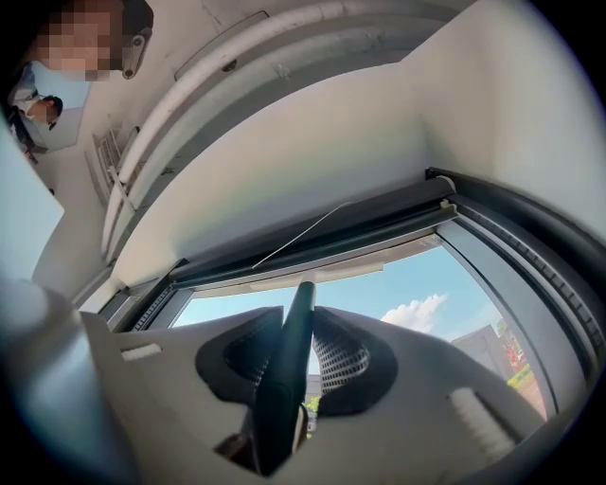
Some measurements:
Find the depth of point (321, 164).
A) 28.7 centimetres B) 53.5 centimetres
A
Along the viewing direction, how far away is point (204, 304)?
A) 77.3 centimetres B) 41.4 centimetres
B
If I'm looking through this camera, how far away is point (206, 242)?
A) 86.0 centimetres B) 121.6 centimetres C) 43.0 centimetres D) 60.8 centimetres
C
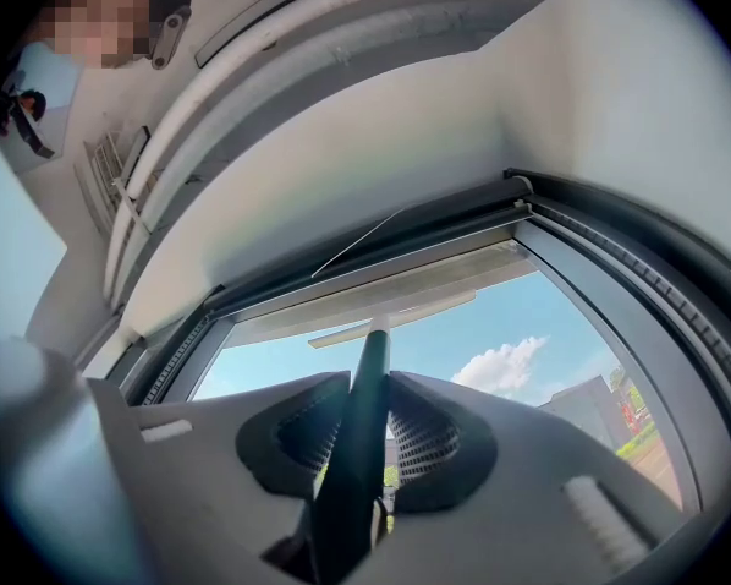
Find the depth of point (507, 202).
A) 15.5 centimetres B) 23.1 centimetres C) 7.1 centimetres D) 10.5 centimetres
B
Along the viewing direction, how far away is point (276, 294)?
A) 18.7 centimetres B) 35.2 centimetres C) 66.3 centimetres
B
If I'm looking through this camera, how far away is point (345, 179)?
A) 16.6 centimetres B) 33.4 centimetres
B
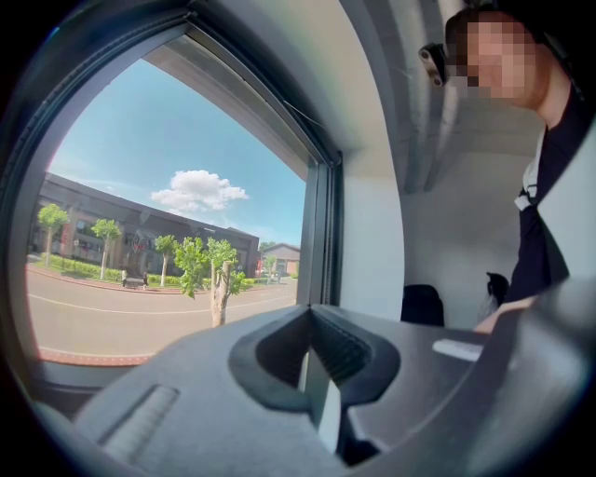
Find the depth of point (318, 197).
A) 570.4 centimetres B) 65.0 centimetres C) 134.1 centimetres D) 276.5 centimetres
B
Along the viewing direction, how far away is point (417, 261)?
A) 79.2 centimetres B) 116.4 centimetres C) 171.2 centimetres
B
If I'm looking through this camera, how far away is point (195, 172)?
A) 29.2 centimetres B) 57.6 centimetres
A
